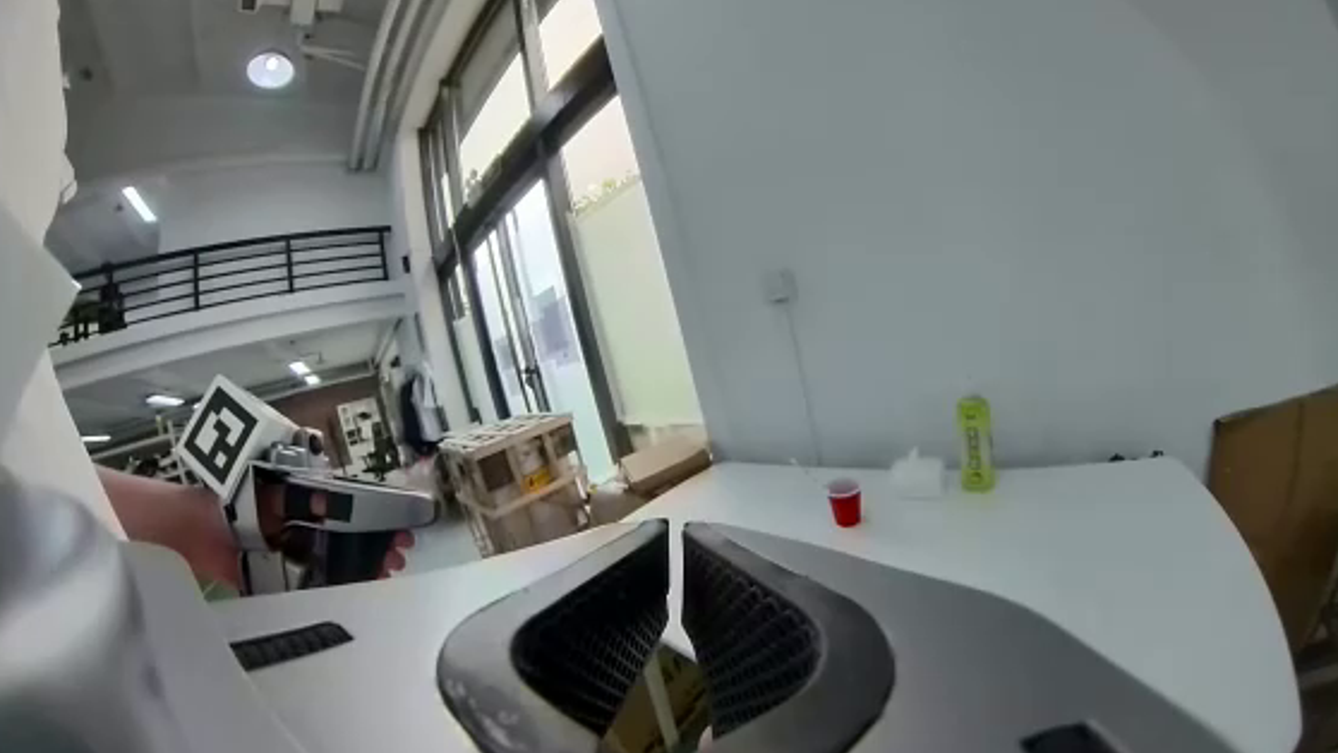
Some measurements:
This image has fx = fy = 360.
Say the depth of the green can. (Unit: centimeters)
52.5

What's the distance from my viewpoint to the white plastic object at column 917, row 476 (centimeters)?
59.0

